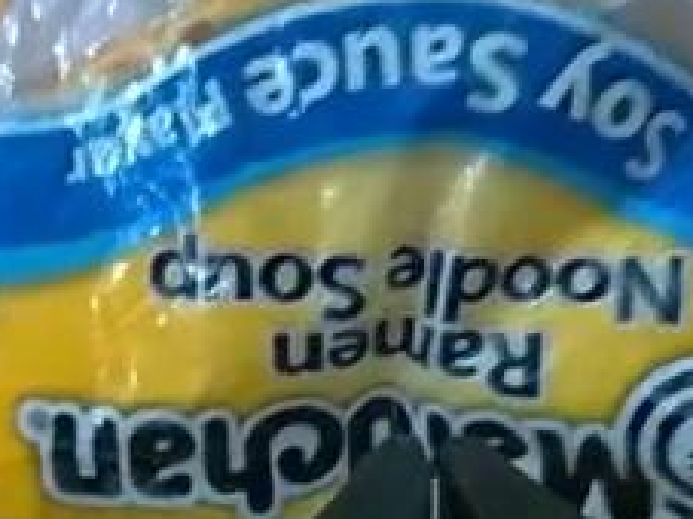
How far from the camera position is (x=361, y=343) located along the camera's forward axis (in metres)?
0.118

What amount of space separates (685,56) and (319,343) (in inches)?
2.15

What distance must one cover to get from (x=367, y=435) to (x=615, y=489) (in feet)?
0.097

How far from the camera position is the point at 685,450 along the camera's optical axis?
113mm

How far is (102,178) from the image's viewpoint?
0.404ft

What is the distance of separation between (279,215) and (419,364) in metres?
0.024

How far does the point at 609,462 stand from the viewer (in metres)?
0.114

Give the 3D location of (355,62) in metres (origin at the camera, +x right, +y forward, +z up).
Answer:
(0.001, 0.116, 0.023)

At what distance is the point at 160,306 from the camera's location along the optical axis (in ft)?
0.395

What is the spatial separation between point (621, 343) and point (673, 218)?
1.6 cm

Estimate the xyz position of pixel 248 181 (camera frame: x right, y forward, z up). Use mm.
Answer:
(-12, 118, 9)

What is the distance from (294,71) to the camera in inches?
4.60

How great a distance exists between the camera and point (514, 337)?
0.382 feet

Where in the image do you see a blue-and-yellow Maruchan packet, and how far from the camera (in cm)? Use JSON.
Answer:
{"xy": [486, 114], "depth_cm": 11.5}

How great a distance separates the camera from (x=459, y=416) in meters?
0.116
